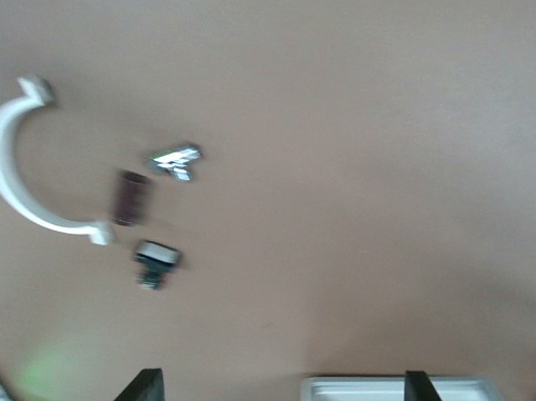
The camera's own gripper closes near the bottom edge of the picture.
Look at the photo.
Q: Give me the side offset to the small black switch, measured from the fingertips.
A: 0.18 meters left
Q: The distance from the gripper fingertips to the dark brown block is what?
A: 0.40 meters
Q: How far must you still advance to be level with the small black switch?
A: 0.35 meters
